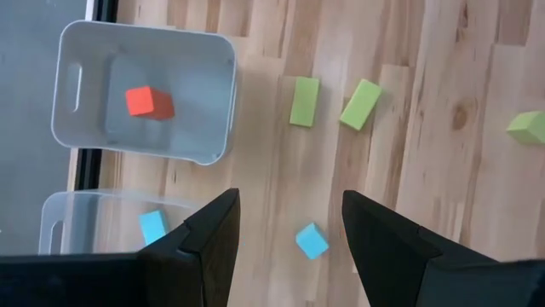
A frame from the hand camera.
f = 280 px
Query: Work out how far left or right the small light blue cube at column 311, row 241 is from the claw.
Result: right: 3 centimetres
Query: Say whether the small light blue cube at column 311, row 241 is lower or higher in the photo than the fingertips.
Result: lower
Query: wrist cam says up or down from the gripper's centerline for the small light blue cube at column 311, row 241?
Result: down
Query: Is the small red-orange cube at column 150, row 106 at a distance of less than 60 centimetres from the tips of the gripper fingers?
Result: yep
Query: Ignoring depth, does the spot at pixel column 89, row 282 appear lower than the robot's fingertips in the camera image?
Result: yep
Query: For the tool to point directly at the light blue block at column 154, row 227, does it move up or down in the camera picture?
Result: down
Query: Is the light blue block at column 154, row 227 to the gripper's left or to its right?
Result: left
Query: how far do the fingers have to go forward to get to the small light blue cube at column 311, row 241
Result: around 18 centimetres
